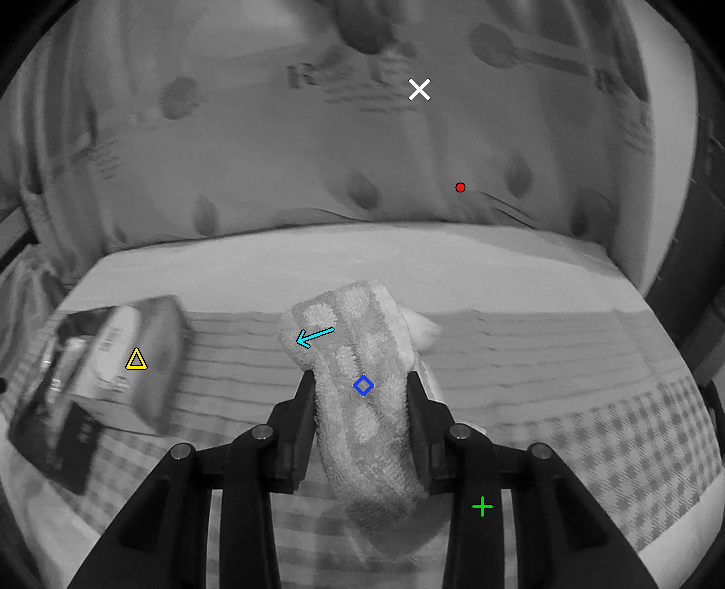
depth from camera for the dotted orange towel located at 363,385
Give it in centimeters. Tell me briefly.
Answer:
Roughly 10.9 centimetres.
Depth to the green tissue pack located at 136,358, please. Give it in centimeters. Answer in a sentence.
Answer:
It's about 18.7 centimetres away.
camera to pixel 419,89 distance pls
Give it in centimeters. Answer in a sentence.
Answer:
It's about 29.4 centimetres away.
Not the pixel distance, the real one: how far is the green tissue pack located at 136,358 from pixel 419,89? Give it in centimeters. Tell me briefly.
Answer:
46.2 centimetres
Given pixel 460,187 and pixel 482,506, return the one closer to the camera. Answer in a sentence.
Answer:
The nearer one is pixel 482,506.
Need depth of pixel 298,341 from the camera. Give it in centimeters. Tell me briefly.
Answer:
Estimated at 12.3 centimetres.
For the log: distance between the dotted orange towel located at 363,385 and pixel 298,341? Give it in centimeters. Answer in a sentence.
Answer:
It's about 3.6 centimetres.
